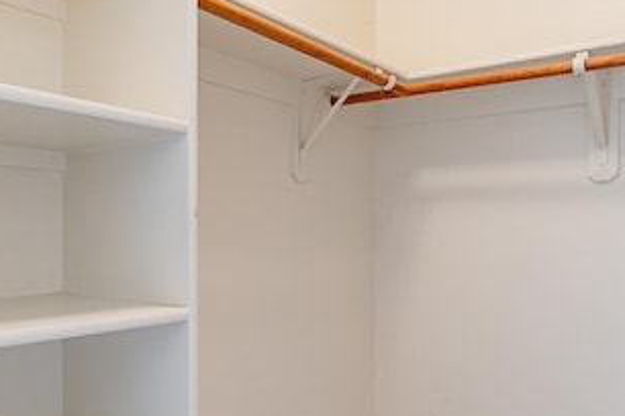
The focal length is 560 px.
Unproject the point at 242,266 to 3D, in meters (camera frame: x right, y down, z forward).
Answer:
(-0.21, 0.17, 1.61)

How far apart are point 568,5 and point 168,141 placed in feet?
4.65

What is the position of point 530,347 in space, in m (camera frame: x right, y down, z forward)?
(0.69, 0.45, 1.83)

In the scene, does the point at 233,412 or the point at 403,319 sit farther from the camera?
the point at 403,319

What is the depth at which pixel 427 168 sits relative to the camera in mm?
2042

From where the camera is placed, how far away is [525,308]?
1.85m

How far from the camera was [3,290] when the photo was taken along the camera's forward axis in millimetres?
1069

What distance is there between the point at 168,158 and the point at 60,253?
1.24ft

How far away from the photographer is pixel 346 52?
1.46 metres

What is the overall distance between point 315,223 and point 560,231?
2.50 feet

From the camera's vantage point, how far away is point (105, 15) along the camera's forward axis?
109 cm

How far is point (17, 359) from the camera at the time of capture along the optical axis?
1.09 meters

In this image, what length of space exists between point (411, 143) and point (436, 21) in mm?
435

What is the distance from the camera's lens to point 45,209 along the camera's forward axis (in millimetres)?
1145

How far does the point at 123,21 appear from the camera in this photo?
3.48 ft

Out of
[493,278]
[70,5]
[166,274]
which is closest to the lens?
[166,274]

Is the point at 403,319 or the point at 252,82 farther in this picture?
the point at 403,319

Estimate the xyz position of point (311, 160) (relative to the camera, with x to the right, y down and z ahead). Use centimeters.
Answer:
(-1, -15, 186)

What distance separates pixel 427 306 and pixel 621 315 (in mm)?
594

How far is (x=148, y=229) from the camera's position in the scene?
101cm

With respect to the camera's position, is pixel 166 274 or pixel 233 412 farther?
pixel 233 412

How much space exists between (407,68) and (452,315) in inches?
35.7

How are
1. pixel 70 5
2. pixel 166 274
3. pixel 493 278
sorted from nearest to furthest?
pixel 166 274, pixel 70 5, pixel 493 278
